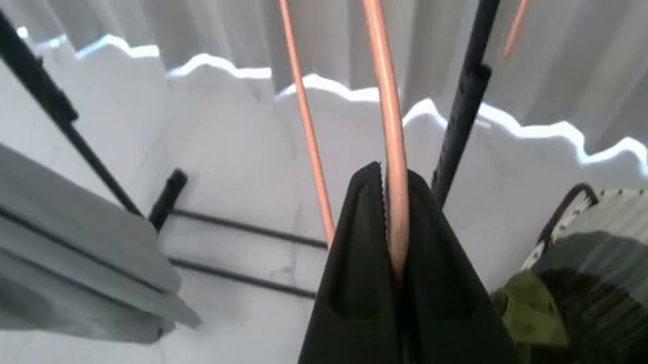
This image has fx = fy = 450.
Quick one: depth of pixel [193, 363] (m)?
1.058 m
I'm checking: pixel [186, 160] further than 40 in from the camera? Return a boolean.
true
